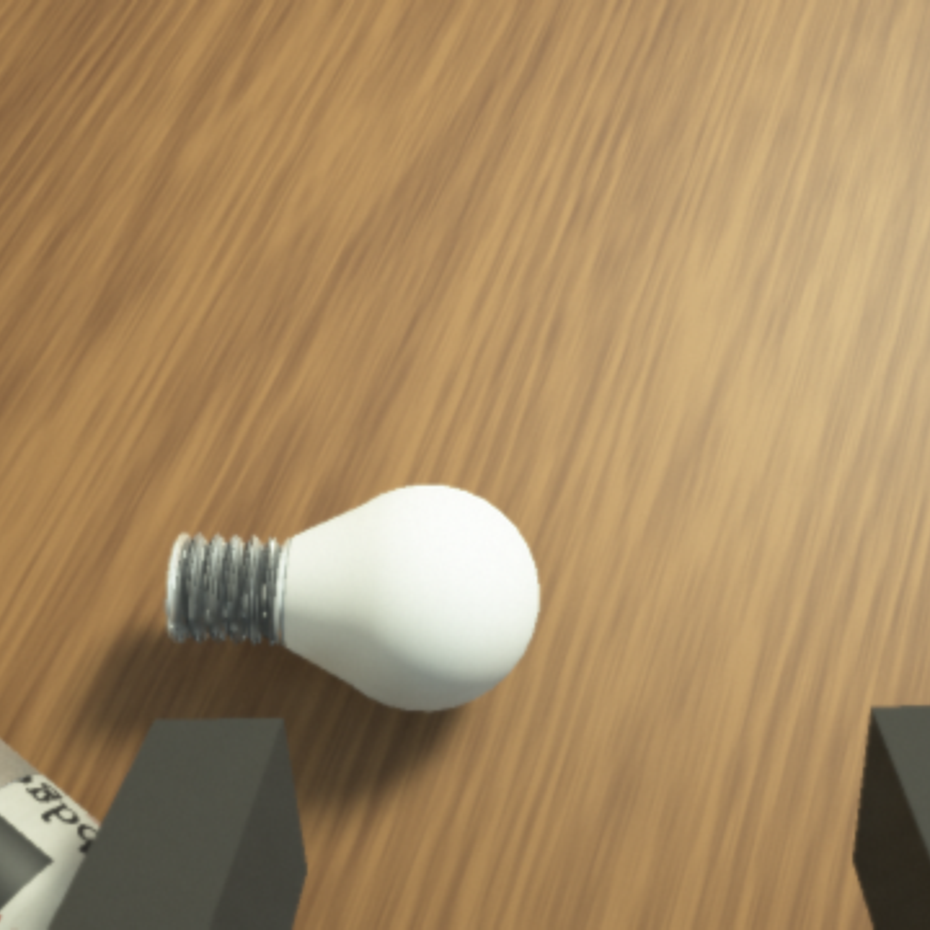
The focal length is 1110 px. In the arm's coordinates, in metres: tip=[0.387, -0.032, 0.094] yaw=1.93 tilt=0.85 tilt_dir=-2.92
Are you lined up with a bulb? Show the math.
Bulb: pixel (373, 595)
Going straight down, the gripper lands at: (540, 814)
Offset right in the image ≈ -0.024 m
Offset up in the image ≈ 0.022 m
Image right, in the arm's axes = (cos(yaw), sin(yaw)) = (cos(1.93), sin(1.93)) = (-0.352, 0.936)
Image up, in the arm's axes = (-sin(yaw), cos(yaw)) = (-0.936, -0.352)
Move = offset right × image right + offset up × image up = -0.024 × (-0.352, 0.936) + 0.022 × (-0.936, -0.352) = (-0.012, -0.030) m
Goal = tip + move = (0.387, -0.032) + (-0.012, -0.030) = (0.375, -0.062) m
Length of the move = √((-0.012)² + (-0.030)²) = 0.032 m
Lined up (within 0.02 m)? 0.032 ≥ 0.02, so no
